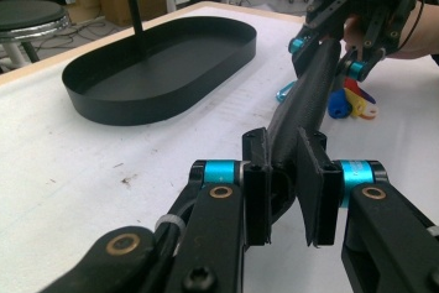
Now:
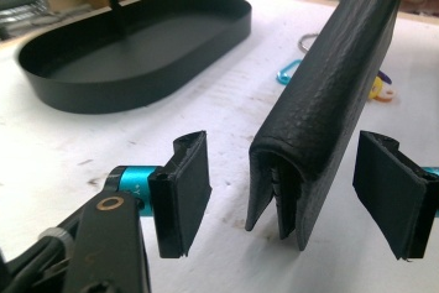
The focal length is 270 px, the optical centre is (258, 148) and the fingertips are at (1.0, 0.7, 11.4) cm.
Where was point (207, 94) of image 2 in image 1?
[216, 110]
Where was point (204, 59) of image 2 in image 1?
[216, 79]
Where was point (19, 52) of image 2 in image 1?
[62, 72]
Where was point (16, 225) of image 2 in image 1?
[70, 212]
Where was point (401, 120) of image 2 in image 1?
[380, 135]
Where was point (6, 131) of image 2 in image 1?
[54, 139]
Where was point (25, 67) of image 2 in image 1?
[67, 85]
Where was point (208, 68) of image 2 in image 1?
[218, 87]
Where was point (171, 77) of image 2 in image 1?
[187, 95]
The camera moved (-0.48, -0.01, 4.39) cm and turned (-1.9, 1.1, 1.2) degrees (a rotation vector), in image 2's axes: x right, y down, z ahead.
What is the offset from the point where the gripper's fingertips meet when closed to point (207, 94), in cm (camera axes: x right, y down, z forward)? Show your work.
In image 1: (216, 110)
Lens distortion: small
Without the rotation = (216, 110) rotated by (1.9, -1.1, -1.2) degrees = (210, 102)
Disparity in y = 102 - 94 = 8 px, too small to triangulate
Estimated depth ~ 25.7 cm
Right of the camera = (x - centre x) * depth / focal length = (207 - 258) * 25.7 / 270 = -4.9 cm
Down from the camera = (y - centre y) * depth / focal length = (94 - 148) * 25.7 / 270 = -5.1 cm
Offset = (right, down, depth) - fingertips = (-4.9, -5.1, 25.7) - (1.0, 0.7, 11.4) = (-5.9, -5.8, 14.3) cm
Between the fingers? no
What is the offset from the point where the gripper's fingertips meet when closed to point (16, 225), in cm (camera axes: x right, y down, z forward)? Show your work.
In image 1: (70, 212)
Lens distortion: small
Without the rotation = (70, 212) rotated by (1.9, -1.1, -1.2) degrees = (65, 207)
Disparity in x = 65 - 16 = 49 px
Pixels from centre = 65 - 258 = -193 px
Depth = (focal length * move right - pixels from centre * move ahead) / disparity = (270 * (-0.48) - (-193) * 4.39) / 49 = (-129.6 - (-847.27)) / 49 = 717.67 / 49 = 14.6 cm
Right of the camera ~ -13.3 cm
Down from the camera ~ 4.2 cm
Offset = (right, down, depth) - fingertips = (-13.3, 4.2, 14.6) - (1.0, 0.7, 11.4) = (-14.3, 3.5, 3.2) cm
Between the fingers? no
